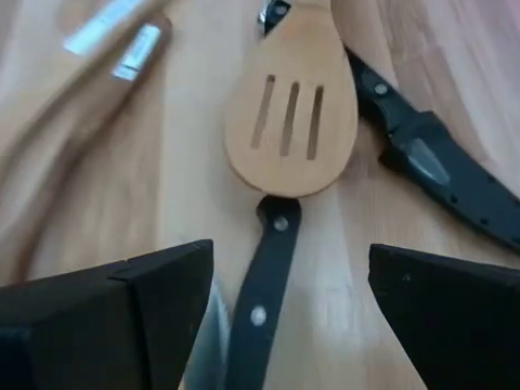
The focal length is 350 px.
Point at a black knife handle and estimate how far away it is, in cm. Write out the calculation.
Pixel: (264, 290)
Edge pixels: (241, 290), (282, 299)
Span in pixels = √((282 − 241)² + (299 − 290)²) = 42 px
Real span ≈ 1.7 cm
Depth = focal length × real span / span in pixels = 350 × 1.7 / 42 = 14.2 cm
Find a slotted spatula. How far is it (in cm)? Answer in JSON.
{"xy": [291, 119], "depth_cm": 15.6}
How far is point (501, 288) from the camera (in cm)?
6.1
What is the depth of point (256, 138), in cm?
15.0
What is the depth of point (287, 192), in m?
0.139
